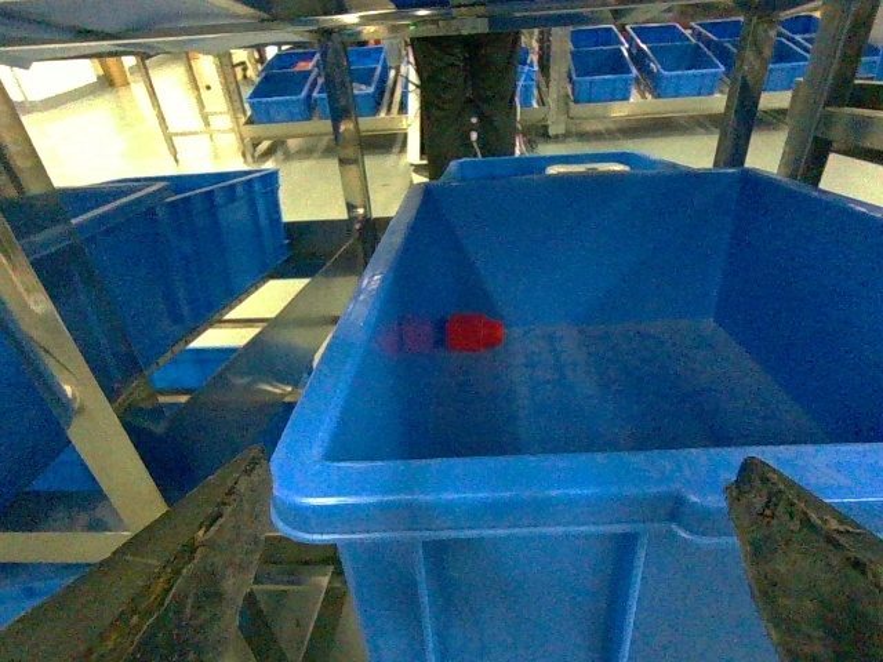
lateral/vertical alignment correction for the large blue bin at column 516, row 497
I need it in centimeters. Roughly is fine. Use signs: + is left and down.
[-1, 5]
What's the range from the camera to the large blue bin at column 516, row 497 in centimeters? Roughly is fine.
16
